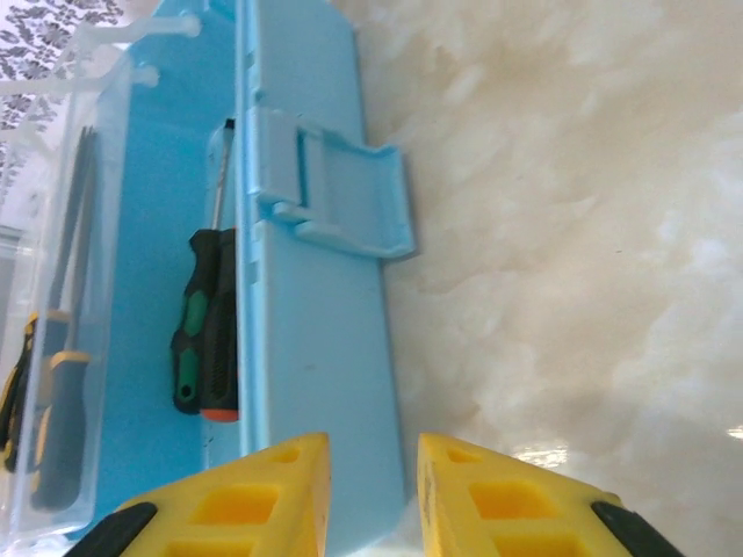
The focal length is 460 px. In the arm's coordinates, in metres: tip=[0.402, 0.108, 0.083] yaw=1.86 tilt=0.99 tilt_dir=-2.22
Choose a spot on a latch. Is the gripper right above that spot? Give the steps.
Latch: pixel (337, 192)
Spot straight below the gripper: (524, 440)
Error right in the image: about -0.047 m
Error up in the image: about 0.089 m
Image right, in the arm's axes = (cos(yaw), sin(yaw)) = (cos(1.86), sin(1.86)) = (-0.285, 0.958)
Image up, in the arm's axes = (-sin(yaw), cos(yaw)) = (-0.958, -0.285)
Move = error right * image right + error up * image up = -0.047 * (-0.285, 0.958) + 0.089 * (-0.958, -0.285) = (-0.072, -0.070) m
New position = tip + move = (0.402, 0.108) + (-0.072, -0.070) = (0.330, 0.038) m
Length of the move = sqrt((-0.072)^2 + (-0.070)^2) = 0.100 m
Lined up (within 0.02 m)? 0.100 >= 0.02, so no
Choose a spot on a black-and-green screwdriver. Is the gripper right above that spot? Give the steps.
Black-and-green screwdriver: pixel (190, 338)
Spot straight below the gripper: (524, 440)
Error right in the image: about -0.152 m
Error up in the image: about 0.046 m
Image right, in the arm's axes = (cos(yaw), sin(yaw)) = (cos(1.86), sin(1.86)) = (-0.285, 0.958)
Image up, in the arm's axes = (-sin(yaw), cos(yaw)) = (-0.958, -0.285)
Move = error right * image right + error up * image up = -0.152 * (-0.285, 0.958) + 0.046 * (-0.958, -0.285) = (-0.001, -0.159) m
New position = tip + move = (0.402, 0.108) + (-0.001, -0.159) = (0.401, -0.051) m
Length of the move = sqrt((-0.001)^2 + (-0.159)^2) = 0.159 m
Lined up (within 0.02 m)? 0.159 >= 0.02, so no
